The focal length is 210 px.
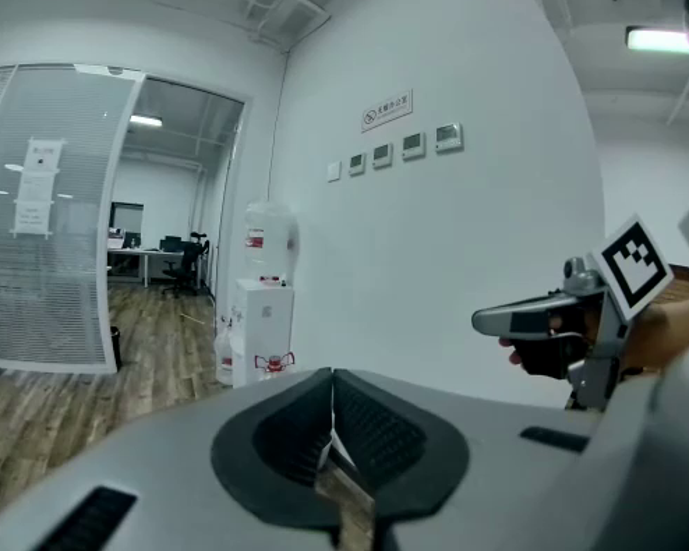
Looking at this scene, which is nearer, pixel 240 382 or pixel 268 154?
pixel 240 382

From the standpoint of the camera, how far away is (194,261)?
3.59m

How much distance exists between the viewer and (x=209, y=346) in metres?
1.89

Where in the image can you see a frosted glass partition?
[52,216]

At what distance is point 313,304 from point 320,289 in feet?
0.34

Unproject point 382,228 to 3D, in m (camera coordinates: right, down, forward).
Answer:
(0.144, -0.176, 0.769)

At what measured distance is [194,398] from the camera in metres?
1.15

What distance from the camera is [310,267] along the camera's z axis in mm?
1105

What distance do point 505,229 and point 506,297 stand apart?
0.578 ft

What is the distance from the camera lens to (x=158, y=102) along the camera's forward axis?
1.56 meters

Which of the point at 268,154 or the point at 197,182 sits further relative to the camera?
the point at 197,182

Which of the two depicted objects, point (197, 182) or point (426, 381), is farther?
point (197, 182)

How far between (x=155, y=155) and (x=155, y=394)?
489.6 centimetres

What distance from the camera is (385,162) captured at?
2.417ft

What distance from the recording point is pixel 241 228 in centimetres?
154.9

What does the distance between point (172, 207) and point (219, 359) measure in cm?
425.6

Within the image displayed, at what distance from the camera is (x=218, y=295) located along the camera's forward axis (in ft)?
5.18

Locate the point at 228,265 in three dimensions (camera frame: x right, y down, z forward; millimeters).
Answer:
(-946, -74, 1566)
